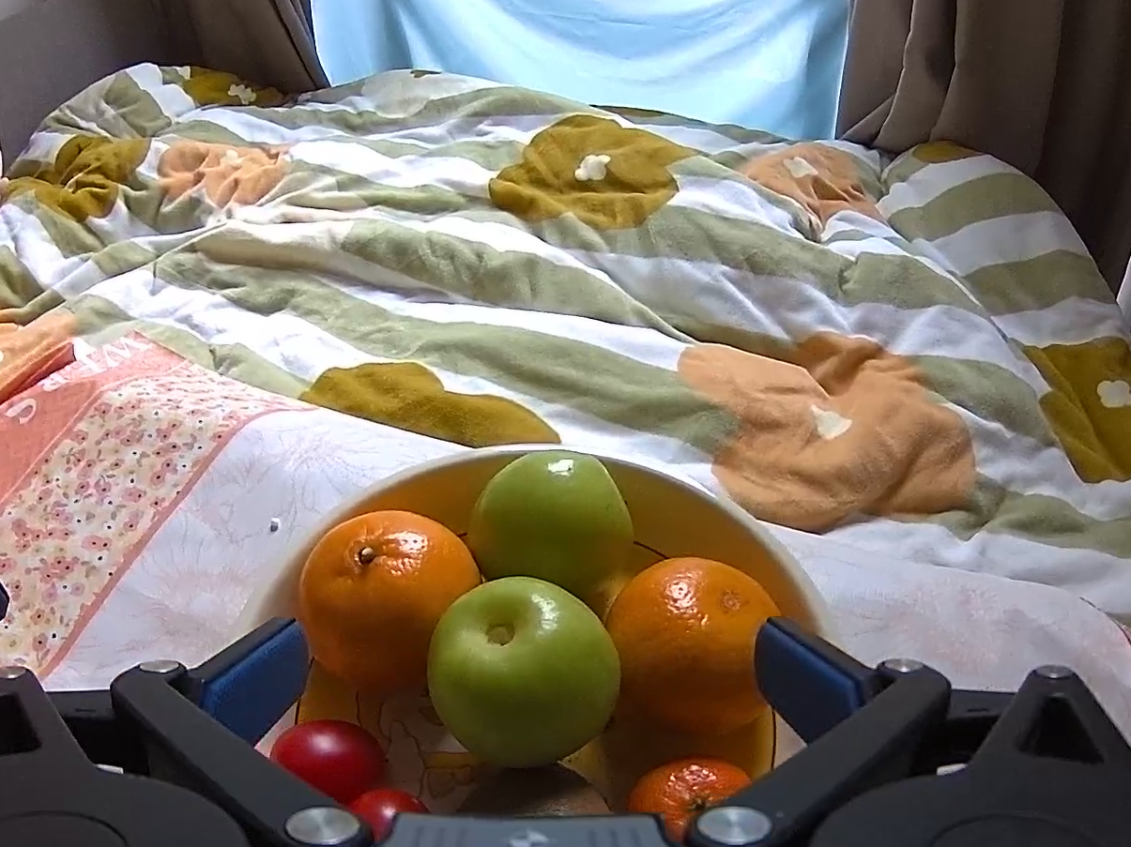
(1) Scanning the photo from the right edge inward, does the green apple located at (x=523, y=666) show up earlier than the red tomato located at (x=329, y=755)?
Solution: yes
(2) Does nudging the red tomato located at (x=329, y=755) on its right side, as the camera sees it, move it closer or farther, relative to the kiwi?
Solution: farther
